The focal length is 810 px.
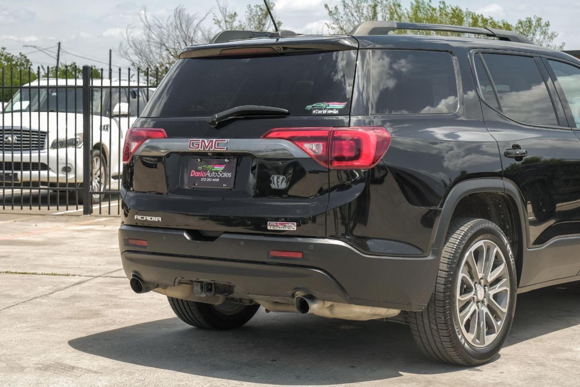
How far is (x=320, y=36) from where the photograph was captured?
452 centimetres

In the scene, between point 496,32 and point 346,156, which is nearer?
point 346,156

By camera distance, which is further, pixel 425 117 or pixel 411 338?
pixel 411 338

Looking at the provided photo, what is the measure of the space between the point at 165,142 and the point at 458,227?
1.71 m

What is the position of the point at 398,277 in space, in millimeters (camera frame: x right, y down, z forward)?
(555, 428, 4148)

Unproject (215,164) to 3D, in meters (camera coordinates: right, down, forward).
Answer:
(-0.41, -0.16, 4.44)

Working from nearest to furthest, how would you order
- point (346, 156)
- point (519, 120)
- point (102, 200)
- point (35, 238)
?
point (346, 156), point (519, 120), point (35, 238), point (102, 200)

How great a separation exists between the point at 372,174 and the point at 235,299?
4.21 ft

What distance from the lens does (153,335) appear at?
5.41 m

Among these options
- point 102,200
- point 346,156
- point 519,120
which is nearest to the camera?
point 346,156

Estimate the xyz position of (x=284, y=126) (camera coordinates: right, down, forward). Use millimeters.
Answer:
(-27, -349, 4250)

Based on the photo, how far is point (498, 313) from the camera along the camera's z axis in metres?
4.76

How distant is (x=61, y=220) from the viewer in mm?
11953

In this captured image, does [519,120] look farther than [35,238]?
No

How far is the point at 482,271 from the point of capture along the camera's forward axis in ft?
15.2

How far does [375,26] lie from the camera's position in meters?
4.85

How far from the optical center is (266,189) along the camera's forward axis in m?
4.25

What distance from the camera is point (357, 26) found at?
4816 millimetres

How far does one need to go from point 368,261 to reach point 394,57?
117 cm

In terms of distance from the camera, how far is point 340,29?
128 ft

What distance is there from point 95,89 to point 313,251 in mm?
9442

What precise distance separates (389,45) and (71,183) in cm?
1027

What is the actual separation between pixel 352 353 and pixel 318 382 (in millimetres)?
667
